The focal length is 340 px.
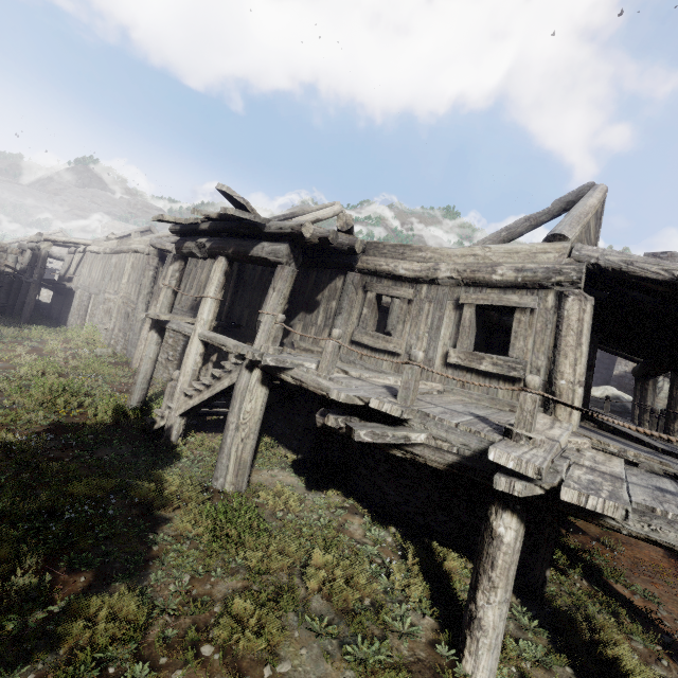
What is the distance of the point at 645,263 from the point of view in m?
5.19

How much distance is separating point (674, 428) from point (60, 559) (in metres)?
12.0

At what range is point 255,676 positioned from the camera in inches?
132

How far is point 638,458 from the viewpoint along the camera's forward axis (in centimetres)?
482

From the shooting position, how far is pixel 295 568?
16.1ft

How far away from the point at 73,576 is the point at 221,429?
5560 mm

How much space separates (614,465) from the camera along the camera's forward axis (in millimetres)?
4422

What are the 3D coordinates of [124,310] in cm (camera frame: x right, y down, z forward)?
(-1060, -139, 1675)

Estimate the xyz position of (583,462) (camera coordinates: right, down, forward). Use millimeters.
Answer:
(3016, 1525, 4188)

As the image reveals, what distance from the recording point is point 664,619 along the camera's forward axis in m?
5.22

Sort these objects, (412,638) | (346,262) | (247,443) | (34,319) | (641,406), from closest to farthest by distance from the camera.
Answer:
(412,638) → (247,443) → (346,262) → (641,406) → (34,319)

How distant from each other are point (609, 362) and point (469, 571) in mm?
28902

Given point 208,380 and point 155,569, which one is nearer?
point 155,569

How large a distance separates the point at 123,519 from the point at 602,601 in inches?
299

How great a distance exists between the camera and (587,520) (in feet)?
10.8

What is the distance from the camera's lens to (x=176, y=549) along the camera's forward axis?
4840mm

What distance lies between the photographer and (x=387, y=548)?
226 inches

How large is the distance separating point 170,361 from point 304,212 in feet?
29.8

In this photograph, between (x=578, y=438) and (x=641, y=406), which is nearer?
(x=578, y=438)

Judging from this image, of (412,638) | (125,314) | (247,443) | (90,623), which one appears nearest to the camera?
(90,623)

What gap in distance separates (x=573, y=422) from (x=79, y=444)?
31.7 feet

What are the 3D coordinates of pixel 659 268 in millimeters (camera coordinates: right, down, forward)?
(4797, -1054, 5074)

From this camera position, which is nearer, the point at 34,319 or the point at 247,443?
the point at 247,443
